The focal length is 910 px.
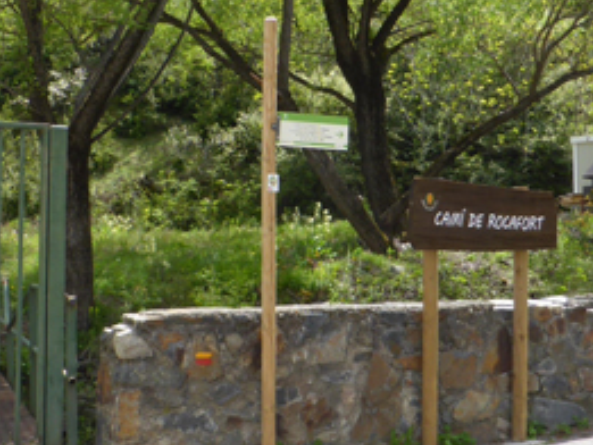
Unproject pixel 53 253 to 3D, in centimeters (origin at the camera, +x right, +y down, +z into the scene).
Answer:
(-149, 19, 573)

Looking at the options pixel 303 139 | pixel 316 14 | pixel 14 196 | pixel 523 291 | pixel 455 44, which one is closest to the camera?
pixel 303 139

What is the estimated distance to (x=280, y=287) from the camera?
9.95 metres

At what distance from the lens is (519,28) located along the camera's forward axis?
1149 cm

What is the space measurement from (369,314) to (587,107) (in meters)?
16.8

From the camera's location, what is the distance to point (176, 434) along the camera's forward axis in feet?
17.8

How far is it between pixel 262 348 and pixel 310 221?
8.88m

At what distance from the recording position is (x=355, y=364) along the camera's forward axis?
19.6ft

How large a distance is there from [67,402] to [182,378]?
2.94 ft

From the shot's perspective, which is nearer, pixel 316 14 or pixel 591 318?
pixel 591 318

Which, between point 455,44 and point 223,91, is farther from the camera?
point 223,91

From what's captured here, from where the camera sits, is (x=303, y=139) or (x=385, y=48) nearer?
(x=303, y=139)

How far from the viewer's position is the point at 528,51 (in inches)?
505

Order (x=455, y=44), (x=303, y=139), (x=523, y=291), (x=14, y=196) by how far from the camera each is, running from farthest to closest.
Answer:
(x=14, y=196), (x=455, y=44), (x=523, y=291), (x=303, y=139)

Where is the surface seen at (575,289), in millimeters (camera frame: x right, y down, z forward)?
(3444, 827, 11038)

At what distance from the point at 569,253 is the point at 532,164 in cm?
1023

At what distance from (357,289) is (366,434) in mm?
3877

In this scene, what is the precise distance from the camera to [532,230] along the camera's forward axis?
6.68 m

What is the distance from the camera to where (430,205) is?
6166 millimetres

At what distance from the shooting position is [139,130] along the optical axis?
25814mm

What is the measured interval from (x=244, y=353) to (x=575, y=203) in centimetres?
1329

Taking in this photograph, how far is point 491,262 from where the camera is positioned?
10950 mm

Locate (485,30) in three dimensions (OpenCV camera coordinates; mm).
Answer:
(2437, -2471, 11673)
